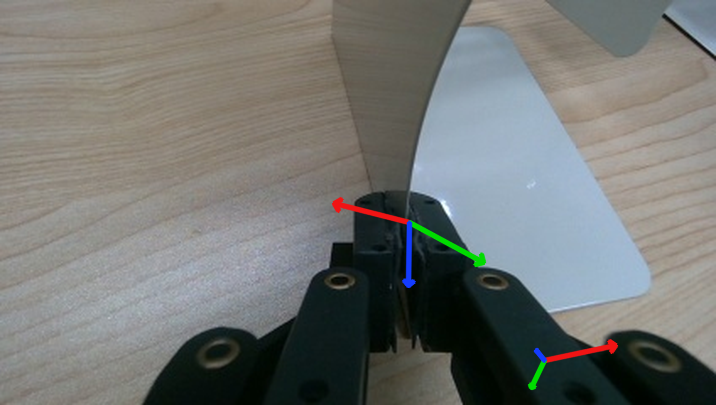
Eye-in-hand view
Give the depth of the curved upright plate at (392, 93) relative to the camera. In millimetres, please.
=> 86 millimetres
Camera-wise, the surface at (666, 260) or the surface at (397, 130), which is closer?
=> the surface at (397, 130)
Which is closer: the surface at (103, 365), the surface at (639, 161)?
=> the surface at (103, 365)
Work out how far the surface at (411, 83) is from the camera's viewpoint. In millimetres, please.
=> 76 millimetres
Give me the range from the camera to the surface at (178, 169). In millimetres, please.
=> 120 millimetres
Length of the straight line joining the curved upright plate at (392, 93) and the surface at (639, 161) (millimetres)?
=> 121 millimetres
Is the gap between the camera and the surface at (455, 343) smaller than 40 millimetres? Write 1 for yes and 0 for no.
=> 0
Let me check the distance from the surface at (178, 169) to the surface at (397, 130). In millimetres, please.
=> 77 millimetres
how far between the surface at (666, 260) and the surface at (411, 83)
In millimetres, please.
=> 113 millimetres
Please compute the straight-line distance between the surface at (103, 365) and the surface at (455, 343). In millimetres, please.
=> 84 millimetres
